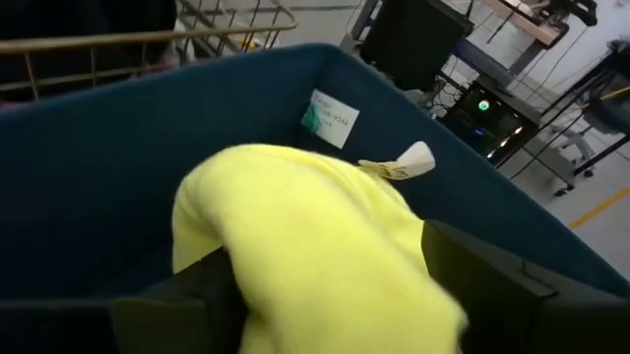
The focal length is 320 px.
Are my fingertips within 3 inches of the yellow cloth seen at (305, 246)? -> Yes
